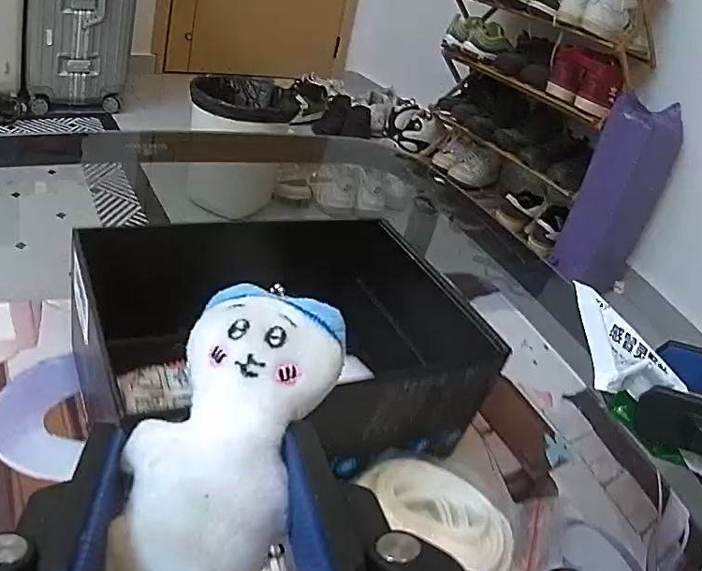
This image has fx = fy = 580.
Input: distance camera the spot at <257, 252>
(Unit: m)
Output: ~0.298 metres
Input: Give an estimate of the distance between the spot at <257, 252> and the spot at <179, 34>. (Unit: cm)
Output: ~223.5 centimetres
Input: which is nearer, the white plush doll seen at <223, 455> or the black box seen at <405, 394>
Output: The white plush doll
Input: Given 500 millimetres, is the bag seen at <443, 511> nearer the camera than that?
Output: Yes
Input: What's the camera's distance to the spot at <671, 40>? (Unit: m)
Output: ~1.369 metres
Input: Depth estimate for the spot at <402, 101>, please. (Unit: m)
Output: ~2.143 metres
